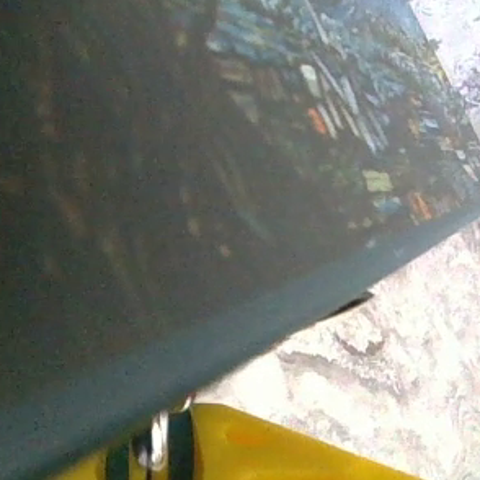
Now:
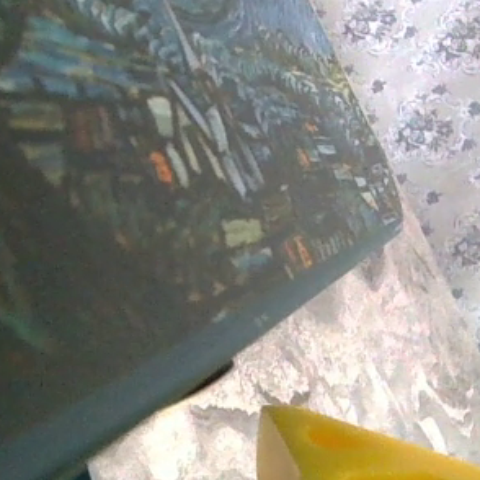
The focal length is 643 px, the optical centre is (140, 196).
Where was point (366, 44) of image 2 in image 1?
[420, 4]
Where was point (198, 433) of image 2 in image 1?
[285, 375]
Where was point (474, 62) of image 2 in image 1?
out of view
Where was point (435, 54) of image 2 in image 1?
out of view
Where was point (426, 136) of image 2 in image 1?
out of view
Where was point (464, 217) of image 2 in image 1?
out of view
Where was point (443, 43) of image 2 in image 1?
out of view
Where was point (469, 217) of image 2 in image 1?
out of view
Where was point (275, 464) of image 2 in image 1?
moved
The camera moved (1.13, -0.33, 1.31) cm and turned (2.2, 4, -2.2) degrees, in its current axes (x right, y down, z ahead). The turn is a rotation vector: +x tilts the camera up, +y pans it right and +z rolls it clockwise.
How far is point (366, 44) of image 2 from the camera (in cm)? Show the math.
Match in image 1: (420, 4)
Lens distortion: small
Without the rotation = (420, 4) rotated by (-2.2, -4, 2.2) degrees = (372, 45)
Shift in x = 372 - 366 = 6 px, too small to triangulate
Depth ≈ 61.3 cm
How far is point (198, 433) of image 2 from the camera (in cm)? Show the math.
Match in image 1: (285, 375)
Lens distortion: small
Without the rotation = (285, 375) rotated by (-2.2, -4, 2.2) degrees = (232, 404)
Shift in x = 232 - 198 = 34 px
Pixels from centre = 232 - 140 = 92 px
Depth = (focal length × move right - pixels from centre × move ahead) / shift = (643 × 1.13 - 92 × 1.31) / 34 = (726.59 - 120.52) / 34 = 606.07 / 34 = 17.8 cm
